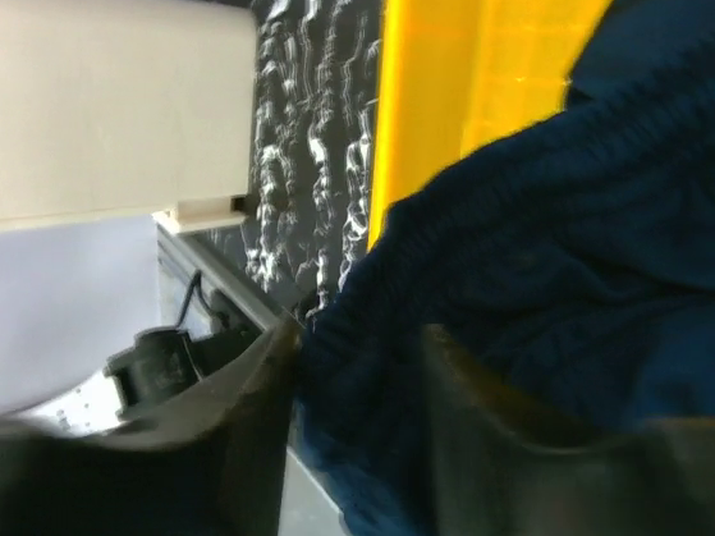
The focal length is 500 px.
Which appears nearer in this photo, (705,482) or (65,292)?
(705,482)

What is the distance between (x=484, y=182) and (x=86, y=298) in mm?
769

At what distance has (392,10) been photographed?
256 millimetres

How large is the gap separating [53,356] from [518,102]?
2.627ft

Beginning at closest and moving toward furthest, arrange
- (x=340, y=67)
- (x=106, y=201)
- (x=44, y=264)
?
(x=340, y=67) < (x=106, y=201) < (x=44, y=264)

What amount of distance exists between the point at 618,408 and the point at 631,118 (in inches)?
4.01

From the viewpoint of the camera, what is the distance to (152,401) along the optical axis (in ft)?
1.562

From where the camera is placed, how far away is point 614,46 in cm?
20.3

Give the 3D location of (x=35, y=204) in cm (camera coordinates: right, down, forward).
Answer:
(-26.9, -5.3, 41.7)

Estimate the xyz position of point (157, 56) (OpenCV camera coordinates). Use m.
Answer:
(-0.170, -0.180, 0.426)

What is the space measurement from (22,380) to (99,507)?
35.42 inches

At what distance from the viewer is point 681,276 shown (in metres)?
0.174

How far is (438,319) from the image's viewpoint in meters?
0.167

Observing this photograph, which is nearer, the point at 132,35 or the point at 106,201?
the point at 132,35

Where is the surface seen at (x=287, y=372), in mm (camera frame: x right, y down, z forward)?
(-19, 28, 133)

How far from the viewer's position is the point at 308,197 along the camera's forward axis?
17.94 inches

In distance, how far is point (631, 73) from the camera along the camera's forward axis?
7.70 inches

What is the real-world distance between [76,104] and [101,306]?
475 mm

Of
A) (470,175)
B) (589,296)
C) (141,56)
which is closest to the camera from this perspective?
(470,175)

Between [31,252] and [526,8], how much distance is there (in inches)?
27.70

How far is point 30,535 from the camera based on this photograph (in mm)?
38

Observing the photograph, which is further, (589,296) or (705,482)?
(589,296)

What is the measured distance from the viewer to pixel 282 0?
0.432 m
